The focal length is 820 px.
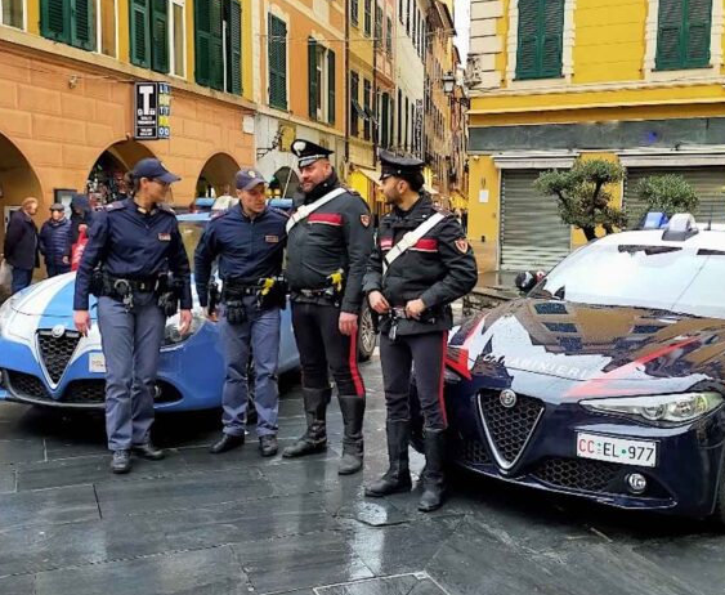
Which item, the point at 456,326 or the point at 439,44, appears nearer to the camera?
the point at 456,326

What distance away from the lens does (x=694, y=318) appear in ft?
15.2

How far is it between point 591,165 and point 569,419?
10.2 metres

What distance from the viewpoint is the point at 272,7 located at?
1951cm

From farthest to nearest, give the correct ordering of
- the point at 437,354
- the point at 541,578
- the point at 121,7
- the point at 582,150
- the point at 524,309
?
the point at 582,150 > the point at 121,7 > the point at 524,309 > the point at 437,354 > the point at 541,578

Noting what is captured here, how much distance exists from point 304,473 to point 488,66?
1616cm

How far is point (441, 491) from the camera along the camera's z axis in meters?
4.29

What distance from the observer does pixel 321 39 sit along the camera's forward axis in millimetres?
22856

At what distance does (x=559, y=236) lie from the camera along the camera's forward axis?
1877cm

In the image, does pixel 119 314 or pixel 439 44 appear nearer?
pixel 119 314

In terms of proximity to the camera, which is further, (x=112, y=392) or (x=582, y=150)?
(x=582, y=150)

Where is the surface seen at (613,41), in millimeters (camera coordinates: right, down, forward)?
(5447, -5545, 17791)

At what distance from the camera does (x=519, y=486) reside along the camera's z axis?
410cm

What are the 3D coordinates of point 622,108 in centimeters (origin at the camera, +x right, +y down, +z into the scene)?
(566, -410, 1786)

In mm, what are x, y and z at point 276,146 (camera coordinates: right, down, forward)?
(-2069, -3630, 19699)

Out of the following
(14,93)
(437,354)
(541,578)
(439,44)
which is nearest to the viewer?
(541,578)

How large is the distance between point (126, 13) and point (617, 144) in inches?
413

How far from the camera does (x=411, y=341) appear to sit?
4.28 metres

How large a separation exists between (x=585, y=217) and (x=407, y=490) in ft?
32.2

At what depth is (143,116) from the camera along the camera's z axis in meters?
14.5

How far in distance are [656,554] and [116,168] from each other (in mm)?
13865

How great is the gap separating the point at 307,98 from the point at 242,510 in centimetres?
1894

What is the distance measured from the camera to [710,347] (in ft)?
13.6
